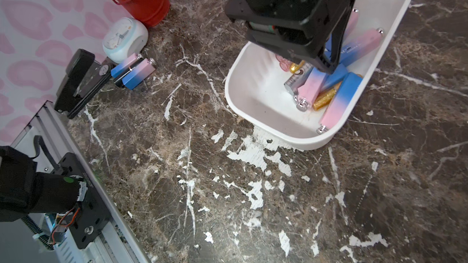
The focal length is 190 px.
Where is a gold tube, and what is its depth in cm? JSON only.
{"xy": [327, 95], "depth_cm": 26.2}
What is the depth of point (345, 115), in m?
0.198
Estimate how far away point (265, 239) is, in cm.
25.1
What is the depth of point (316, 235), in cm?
23.4
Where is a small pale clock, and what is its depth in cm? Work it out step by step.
Position in the image: (125, 38)
Endpoints: (107, 56), (141, 22)
Span in the image = √((141 - 107)² + (56 - 22)²) = 48 px
Real span ≈ 10.3 cm
Depth = focal length × real span / span in the image = 190 × 10.3 / 48 = 40.8 cm
